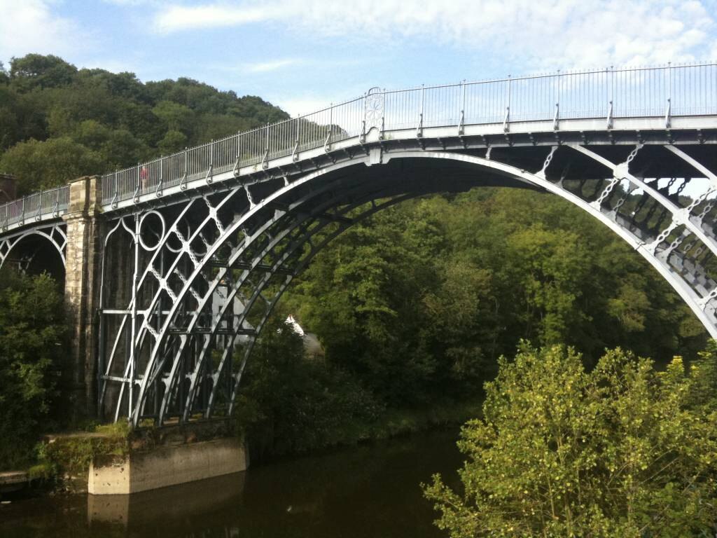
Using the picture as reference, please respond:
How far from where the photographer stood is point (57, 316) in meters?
22.9

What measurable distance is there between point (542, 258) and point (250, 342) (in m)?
25.6

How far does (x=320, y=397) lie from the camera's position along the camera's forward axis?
29.8 m

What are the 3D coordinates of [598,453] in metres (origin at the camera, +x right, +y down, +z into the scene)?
(3.39, 2.61, 9.95)

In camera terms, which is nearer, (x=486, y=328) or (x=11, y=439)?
(x=11, y=439)

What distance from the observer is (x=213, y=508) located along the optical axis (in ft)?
66.3

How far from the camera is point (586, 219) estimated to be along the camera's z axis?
2092 inches

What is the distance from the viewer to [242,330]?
2244 cm

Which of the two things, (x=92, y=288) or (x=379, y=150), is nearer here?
(x=379, y=150)

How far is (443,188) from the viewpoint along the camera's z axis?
756 inches

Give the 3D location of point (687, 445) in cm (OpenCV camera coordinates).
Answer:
(448, 240, 958)

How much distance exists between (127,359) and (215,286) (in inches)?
197

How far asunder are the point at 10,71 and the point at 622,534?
78610mm

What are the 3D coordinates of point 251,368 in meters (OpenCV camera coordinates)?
(-3.97, 3.71, 26.14)

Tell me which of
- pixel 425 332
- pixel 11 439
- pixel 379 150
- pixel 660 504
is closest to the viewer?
pixel 660 504

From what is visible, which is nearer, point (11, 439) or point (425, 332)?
point (11, 439)

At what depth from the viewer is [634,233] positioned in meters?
12.2

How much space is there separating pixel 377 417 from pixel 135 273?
14504 mm

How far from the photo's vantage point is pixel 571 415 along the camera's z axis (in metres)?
9.63

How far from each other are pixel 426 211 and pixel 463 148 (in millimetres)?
30543

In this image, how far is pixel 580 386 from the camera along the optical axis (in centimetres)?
1019

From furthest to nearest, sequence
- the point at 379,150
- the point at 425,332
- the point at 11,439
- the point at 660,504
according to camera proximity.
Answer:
the point at 425,332 > the point at 11,439 > the point at 379,150 > the point at 660,504

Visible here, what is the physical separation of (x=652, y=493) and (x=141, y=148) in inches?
2123
